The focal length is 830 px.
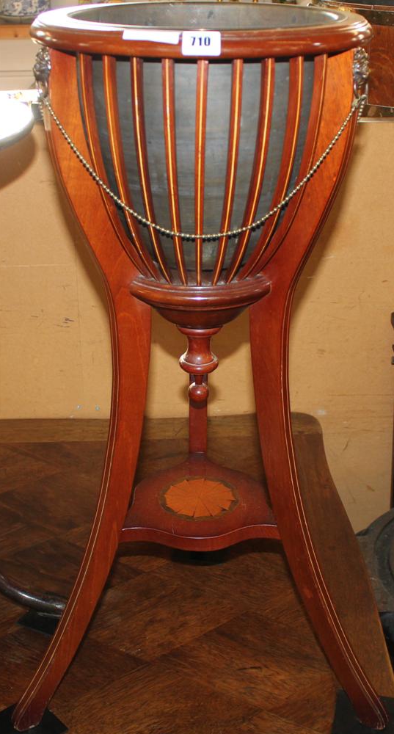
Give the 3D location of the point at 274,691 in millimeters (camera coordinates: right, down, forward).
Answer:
(111, 469, 1206)

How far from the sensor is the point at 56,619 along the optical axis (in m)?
1.35

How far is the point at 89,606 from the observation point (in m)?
1.13

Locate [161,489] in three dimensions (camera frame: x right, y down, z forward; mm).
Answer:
(-58, 197, 1343)

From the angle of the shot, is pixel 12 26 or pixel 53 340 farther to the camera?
pixel 12 26

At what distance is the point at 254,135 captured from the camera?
921 mm

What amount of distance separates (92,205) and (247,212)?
0.61 ft

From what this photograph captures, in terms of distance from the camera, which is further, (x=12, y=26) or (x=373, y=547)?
(x=12, y=26)

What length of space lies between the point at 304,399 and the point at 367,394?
16 cm

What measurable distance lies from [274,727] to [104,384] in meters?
1.03

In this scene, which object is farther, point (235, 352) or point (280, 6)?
point (235, 352)

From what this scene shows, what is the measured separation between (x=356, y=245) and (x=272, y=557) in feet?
2.52

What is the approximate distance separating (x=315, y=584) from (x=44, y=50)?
75 cm

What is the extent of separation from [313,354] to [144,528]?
3.03 feet

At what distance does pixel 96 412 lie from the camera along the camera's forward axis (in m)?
2.04

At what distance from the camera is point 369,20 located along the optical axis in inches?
53.2

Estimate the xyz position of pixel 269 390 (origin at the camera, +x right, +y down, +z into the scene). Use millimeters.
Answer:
(96, 32, 1105)

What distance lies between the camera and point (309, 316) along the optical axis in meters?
1.98

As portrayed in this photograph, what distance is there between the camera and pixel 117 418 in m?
1.11

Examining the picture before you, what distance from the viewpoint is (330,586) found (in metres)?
1.43

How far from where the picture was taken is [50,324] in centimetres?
195

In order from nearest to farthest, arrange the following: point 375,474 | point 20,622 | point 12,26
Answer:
point 20,622 < point 375,474 < point 12,26

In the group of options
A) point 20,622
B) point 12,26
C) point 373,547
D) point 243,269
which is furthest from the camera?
point 12,26
